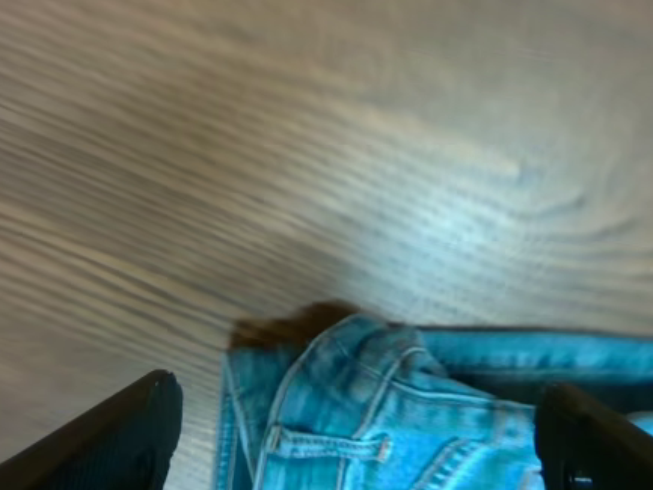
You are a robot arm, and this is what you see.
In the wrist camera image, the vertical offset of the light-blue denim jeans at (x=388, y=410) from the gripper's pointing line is 3.1 inches down.
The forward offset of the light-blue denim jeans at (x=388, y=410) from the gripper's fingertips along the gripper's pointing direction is 2.8 inches.
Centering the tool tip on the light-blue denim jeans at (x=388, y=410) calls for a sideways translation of 0.4 inches right.
